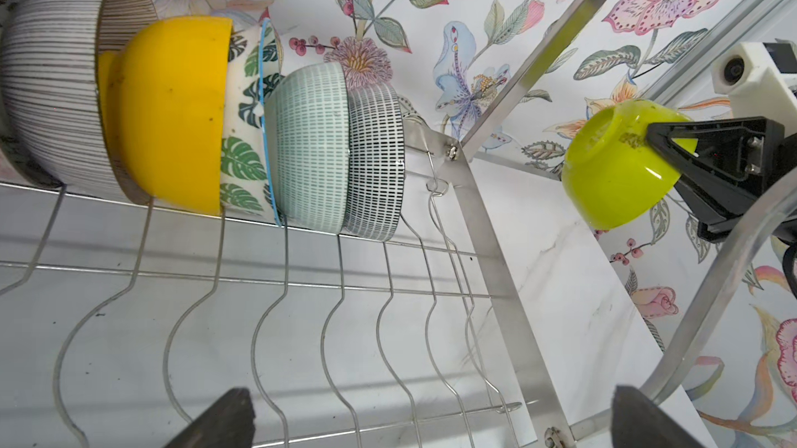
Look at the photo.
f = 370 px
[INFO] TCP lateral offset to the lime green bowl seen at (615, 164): 13 cm to the right.
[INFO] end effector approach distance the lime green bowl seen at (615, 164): 19 cm.
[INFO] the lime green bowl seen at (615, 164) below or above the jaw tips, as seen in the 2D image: Above.
